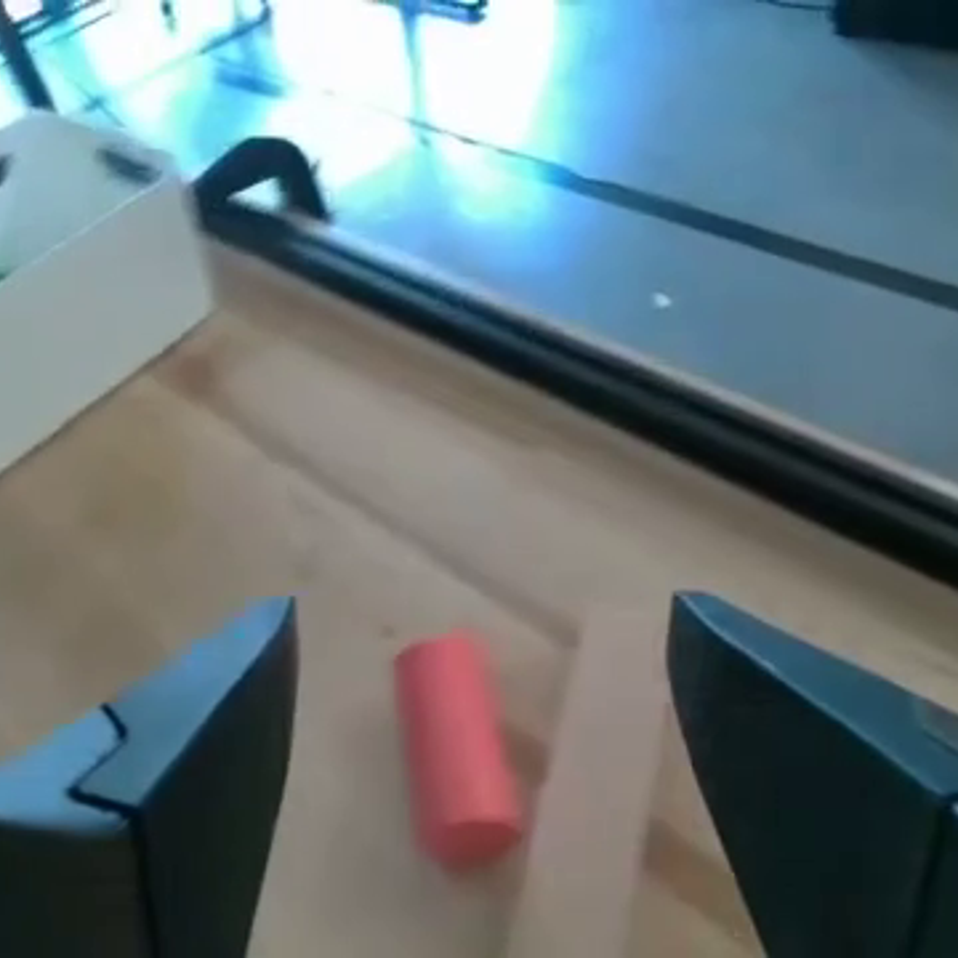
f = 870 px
What camera-frame translation would place the tan bar at pixel [594, 775] exactly where the red block at pixel [453, 746] is (left/right, up/down, forward/back)?

4.5 centimetres left, 1.4 centimetres up, 1.6 centimetres back

In this gripper camera view, is the red block at pixel [453, 746] too wide to fit between fingers that open to 6 centimetres? True or false?

false

